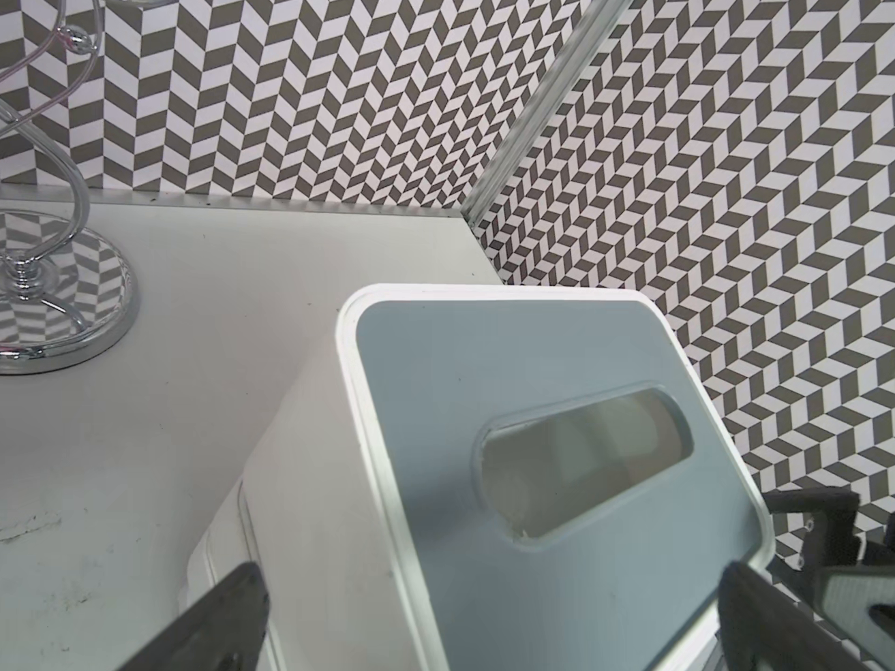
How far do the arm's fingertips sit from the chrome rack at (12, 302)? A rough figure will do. 45 cm
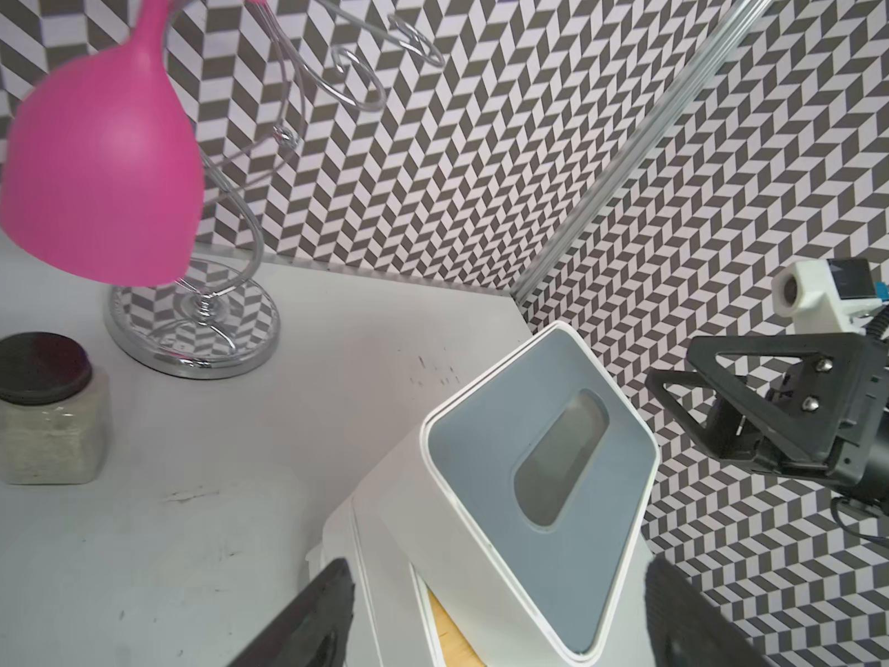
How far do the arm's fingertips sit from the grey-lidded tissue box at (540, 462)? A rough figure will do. 13 cm
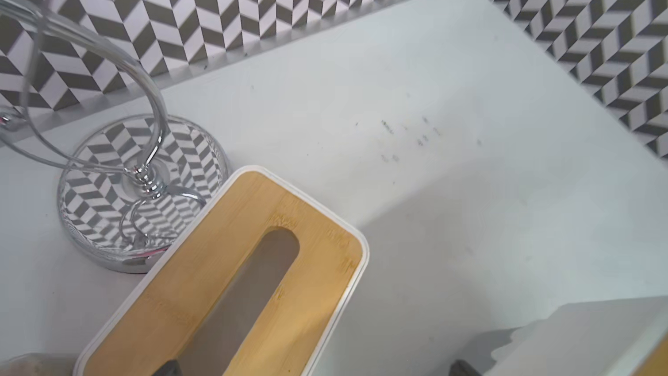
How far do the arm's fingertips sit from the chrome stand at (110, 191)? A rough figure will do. 25 cm
